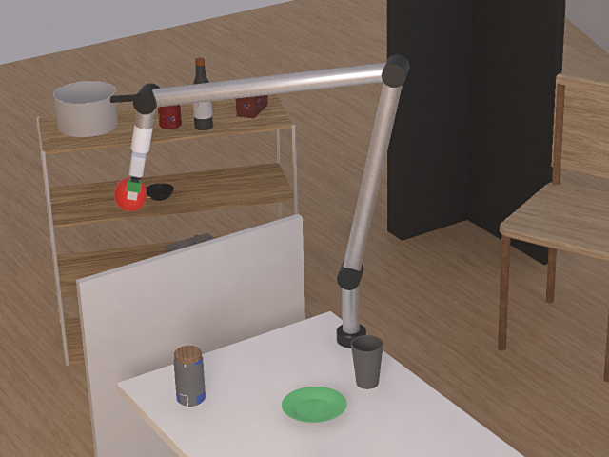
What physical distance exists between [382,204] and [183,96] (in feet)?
8.624

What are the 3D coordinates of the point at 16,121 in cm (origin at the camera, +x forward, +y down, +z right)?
(695.4, -49.7, -133.7)

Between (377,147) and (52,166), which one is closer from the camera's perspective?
(377,147)

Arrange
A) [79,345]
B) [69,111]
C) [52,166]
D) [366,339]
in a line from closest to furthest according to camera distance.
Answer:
1. [366,339]
2. [69,111]
3. [79,345]
4. [52,166]

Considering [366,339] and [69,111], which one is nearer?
[366,339]

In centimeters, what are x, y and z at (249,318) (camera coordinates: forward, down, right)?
(392.1, 23.6, -14.3)

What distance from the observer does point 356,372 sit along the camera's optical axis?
11.554 feet

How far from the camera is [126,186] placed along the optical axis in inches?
142.78

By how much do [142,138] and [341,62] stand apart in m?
4.059

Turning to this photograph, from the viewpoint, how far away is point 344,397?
3.469 m

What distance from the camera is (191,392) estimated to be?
346.0 centimetres

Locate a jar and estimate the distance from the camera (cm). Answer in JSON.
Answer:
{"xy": [189, 375], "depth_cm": 343.9}

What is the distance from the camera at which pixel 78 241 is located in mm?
5830

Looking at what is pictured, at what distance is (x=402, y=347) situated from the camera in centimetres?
505.1

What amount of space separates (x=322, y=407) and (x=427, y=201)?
2389 millimetres

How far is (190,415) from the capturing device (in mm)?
3449

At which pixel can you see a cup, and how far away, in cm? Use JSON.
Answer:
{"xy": [366, 360], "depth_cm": 348.3}

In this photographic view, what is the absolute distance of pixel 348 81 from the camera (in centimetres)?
339.8

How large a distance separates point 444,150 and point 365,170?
2248 millimetres
